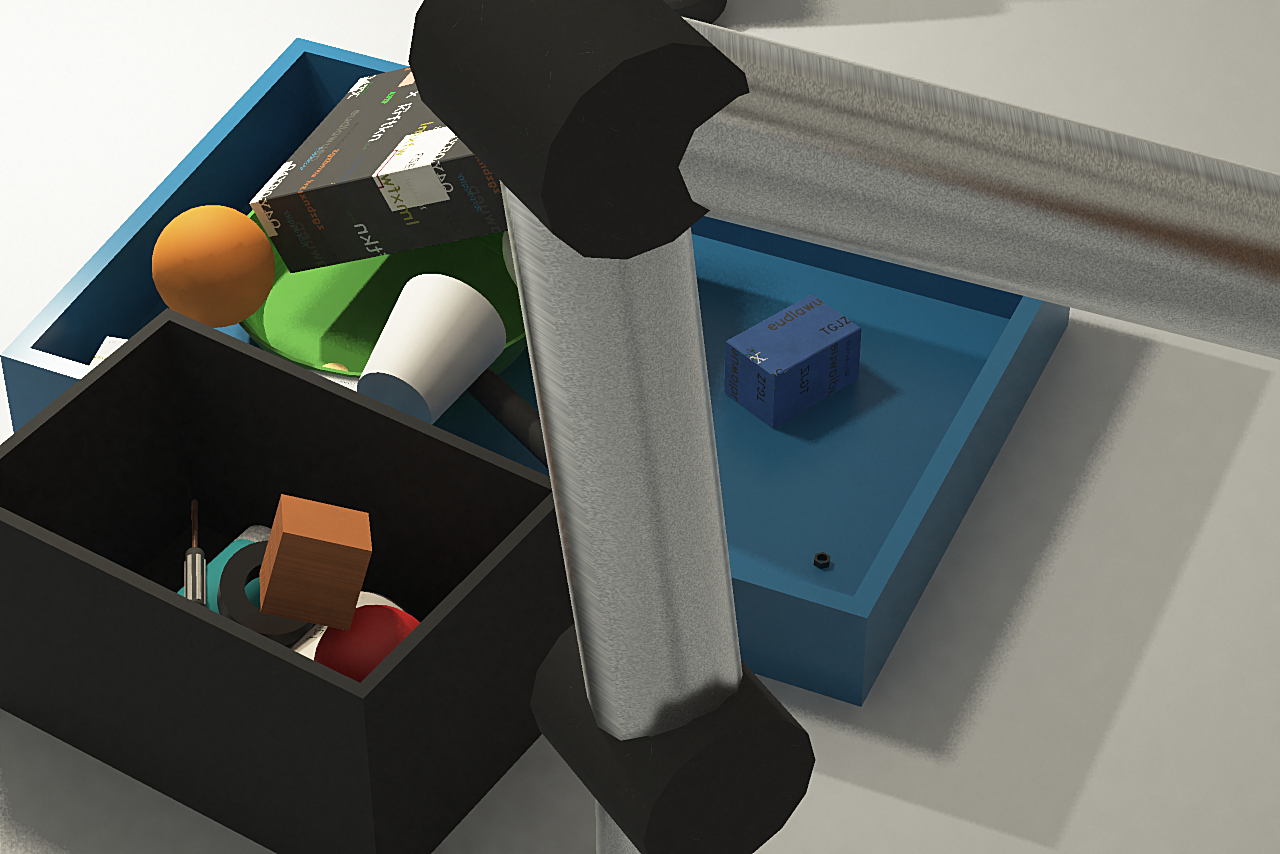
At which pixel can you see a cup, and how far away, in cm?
[432, 347], 200.1 cm

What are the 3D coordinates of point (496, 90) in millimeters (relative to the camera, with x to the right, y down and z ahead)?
(-59, -137, 1289)

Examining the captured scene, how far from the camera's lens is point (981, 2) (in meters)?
2.49

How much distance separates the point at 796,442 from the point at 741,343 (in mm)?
75

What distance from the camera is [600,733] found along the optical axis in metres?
1.59

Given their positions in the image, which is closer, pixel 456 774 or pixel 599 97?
pixel 599 97

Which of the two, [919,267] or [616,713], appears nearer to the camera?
[919,267]

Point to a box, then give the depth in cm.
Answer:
[792,360], 208.1 cm

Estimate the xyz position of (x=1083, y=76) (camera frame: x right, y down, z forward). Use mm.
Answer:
(339, -268, 2414)

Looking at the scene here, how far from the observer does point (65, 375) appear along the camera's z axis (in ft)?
6.66

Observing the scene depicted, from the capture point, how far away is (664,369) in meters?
1.40

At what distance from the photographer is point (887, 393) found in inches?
83.74

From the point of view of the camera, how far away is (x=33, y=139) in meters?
2.35

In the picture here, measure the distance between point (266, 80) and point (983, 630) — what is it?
2.265 ft

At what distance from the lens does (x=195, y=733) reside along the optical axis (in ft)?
5.90

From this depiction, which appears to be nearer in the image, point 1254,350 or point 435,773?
point 1254,350

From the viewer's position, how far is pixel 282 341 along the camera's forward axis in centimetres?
216.3

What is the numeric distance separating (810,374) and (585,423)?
691mm

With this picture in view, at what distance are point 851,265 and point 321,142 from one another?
14.93 inches
